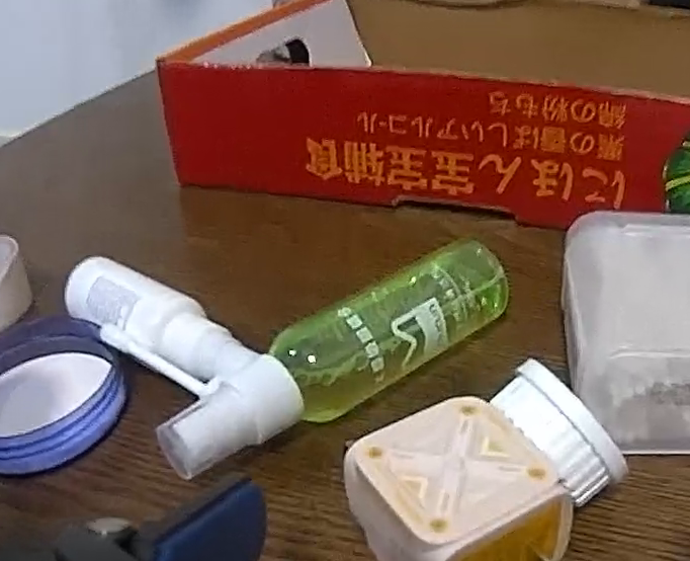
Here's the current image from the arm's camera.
**Checking: how far is the spot at 356,285 from my camera right now? Roughly is fine.**
~307 mm

**How far does the camera sit from the spot at 7,245? Roughly is fine.**
~319 mm

**Find the distance between the spot at 328,208 and the camera. Roughly is fine.**
~373 mm

**Of the two, the spot at 425,27 and the spot at 674,376, which one is farther back?**
The spot at 425,27

**depth from camera for the spot at 457,266
Roughly is fine.**
~254 mm

